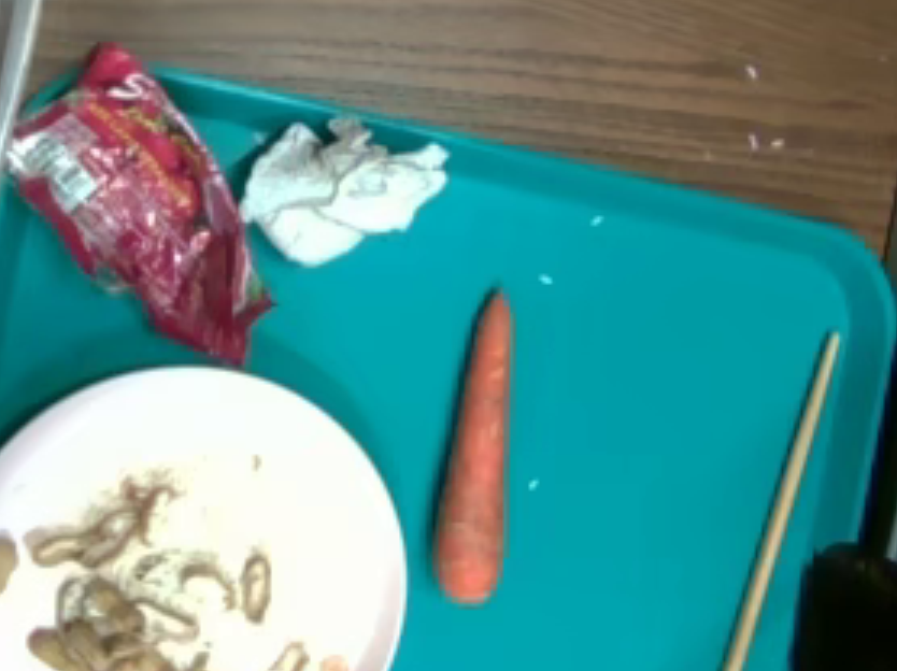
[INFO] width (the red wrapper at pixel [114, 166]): 6.6 cm
